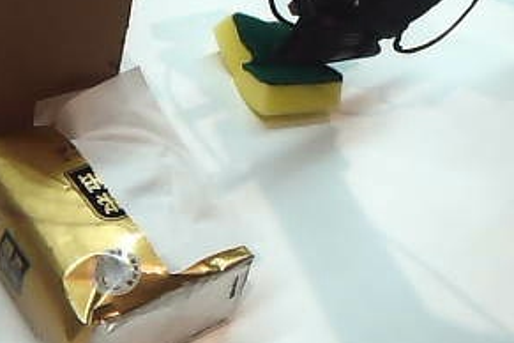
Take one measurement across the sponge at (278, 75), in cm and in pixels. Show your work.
Real span ≈ 10.2 cm
Opposite edges: (223, 22), (317, 113)
Span in the image = √((317 - 223)² + (113 - 22)²) = 131 px
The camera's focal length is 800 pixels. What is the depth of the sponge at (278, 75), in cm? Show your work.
Depth = focal length · real span / span in the image = 800 · 10.2 / 131 = 62.3 cm
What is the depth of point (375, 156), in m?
0.611
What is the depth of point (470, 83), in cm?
73.8
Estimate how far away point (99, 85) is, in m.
0.461
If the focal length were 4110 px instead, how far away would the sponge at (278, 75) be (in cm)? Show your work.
Depth = focal length · real span / span in the image = 4110 · 10.2 / 131 = 320.0 cm
